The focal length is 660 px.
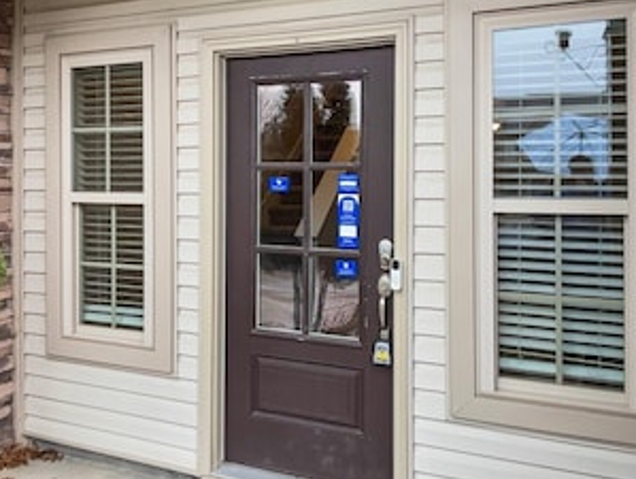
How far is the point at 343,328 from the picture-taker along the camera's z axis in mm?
3091

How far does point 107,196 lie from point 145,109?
54 cm

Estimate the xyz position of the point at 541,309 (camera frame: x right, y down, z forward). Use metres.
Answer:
(0.93, 0.30, 2.73)

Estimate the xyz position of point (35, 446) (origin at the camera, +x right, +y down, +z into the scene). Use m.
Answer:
(-1.65, 1.21, 3.74)

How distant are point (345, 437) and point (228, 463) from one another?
2.24ft

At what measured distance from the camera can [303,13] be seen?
121 inches

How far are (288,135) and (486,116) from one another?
0.95m

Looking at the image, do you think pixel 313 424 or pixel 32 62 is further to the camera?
pixel 32 62

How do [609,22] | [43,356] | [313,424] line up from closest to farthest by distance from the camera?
1. [609,22]
2. [313,424]
3. [43,356]

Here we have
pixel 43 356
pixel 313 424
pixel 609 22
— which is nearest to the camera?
pixel 609 22

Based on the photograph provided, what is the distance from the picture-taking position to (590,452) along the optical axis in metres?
2.58

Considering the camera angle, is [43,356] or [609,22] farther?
[43,356]

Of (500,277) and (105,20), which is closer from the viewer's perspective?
(500,277)

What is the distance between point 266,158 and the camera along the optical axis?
10.7 feet

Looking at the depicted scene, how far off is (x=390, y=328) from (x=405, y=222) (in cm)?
49

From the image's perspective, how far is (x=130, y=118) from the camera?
3560mm

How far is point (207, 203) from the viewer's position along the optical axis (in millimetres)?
3277

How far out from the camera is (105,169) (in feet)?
11.9

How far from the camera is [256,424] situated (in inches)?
129

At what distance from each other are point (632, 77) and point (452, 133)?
70 centimetres

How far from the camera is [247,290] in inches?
130

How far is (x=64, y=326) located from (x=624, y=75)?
3046 millimetres

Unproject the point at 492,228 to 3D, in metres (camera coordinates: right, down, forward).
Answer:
(0.73, -0.04, 2.76)
